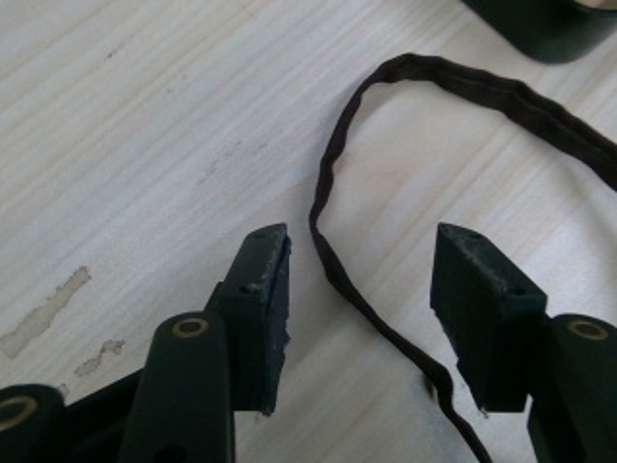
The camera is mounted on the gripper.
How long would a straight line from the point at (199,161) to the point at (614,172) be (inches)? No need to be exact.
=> 6 in
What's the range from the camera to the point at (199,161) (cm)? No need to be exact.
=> 15 cm
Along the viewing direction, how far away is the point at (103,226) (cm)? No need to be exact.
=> 15 cm
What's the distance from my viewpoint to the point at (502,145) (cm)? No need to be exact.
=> 14 cm
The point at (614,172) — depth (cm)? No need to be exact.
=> 14 cm
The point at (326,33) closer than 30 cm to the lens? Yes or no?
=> yes
